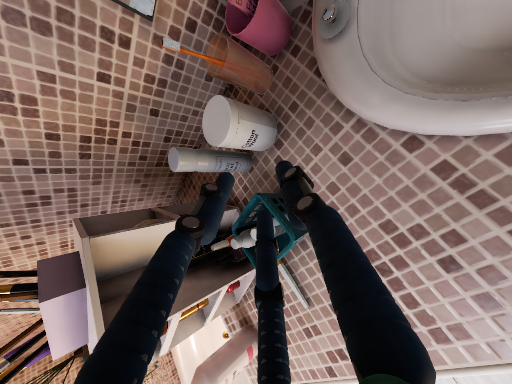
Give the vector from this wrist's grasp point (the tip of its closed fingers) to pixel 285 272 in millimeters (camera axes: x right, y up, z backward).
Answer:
(56, -155, -203)

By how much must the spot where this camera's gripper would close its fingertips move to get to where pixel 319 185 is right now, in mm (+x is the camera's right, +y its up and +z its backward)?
(106, 14, -155)

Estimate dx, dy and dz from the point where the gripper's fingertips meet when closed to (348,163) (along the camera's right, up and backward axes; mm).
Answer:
(139, 47, -121)

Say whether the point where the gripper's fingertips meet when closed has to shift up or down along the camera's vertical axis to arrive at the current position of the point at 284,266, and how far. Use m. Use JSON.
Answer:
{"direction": "down", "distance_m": 0.145}

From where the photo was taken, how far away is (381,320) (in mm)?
43

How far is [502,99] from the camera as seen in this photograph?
17.8 centimetres

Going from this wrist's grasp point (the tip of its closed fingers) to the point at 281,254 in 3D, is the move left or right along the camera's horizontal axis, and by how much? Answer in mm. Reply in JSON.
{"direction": "right", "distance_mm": 38}

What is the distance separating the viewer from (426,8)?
0.904ft

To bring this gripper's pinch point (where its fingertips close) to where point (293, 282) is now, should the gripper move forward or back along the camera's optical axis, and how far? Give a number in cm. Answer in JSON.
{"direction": "forward", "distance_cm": 19.6}

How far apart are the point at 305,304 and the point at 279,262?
0.09 metres

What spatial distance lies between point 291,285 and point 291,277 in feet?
0.05

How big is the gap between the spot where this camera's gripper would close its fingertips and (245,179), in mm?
279

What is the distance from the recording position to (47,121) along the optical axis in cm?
32.4

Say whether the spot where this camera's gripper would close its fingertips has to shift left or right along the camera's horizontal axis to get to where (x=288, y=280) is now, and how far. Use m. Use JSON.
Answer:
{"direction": "right", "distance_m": 0.061}

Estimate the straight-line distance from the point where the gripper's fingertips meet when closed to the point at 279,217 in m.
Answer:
0.14

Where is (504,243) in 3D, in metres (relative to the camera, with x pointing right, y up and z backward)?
(0.255, -0.053, -0.194)

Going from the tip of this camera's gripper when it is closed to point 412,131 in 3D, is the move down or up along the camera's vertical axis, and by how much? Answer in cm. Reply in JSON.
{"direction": "up", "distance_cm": 7.7}

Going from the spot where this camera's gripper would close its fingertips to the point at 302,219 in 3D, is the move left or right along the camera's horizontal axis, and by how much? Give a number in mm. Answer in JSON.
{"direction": "right", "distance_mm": 20}

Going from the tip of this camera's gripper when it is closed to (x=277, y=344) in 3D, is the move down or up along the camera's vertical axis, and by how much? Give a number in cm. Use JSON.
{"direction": "down", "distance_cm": 7.3}
